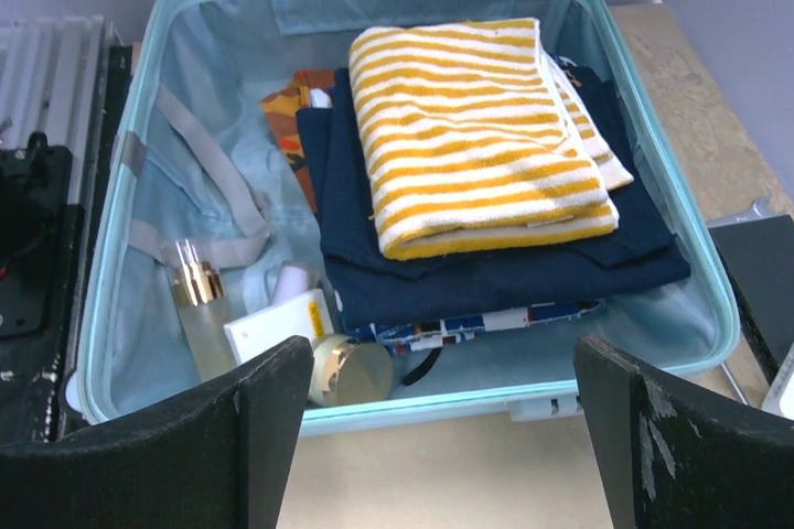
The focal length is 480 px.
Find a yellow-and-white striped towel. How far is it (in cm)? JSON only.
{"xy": [487, 182], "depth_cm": 32.5}
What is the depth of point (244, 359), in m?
0.328
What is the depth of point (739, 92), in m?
0.586
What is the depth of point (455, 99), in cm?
36.4
